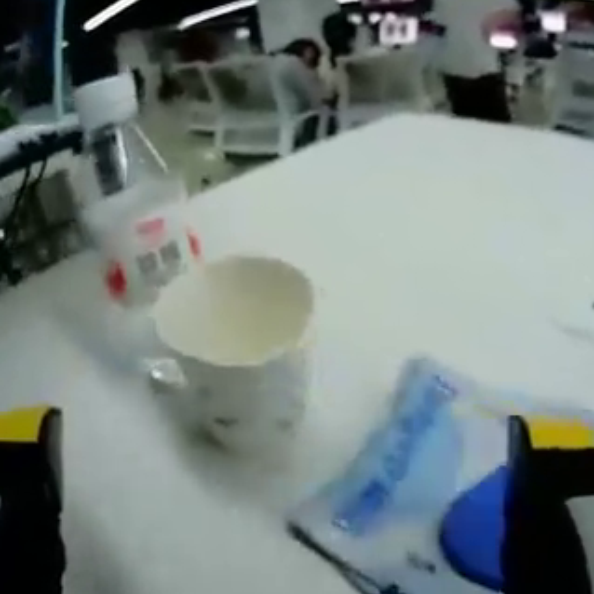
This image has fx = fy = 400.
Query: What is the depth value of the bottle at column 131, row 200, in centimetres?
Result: Maybe 17.5cm.
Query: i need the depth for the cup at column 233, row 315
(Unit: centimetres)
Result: The cup at column 233, row 315 sits about 18.6cm away.
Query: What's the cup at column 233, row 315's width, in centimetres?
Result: 5.4cm or so.
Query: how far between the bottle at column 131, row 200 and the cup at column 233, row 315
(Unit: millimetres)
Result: It's about 73mm.
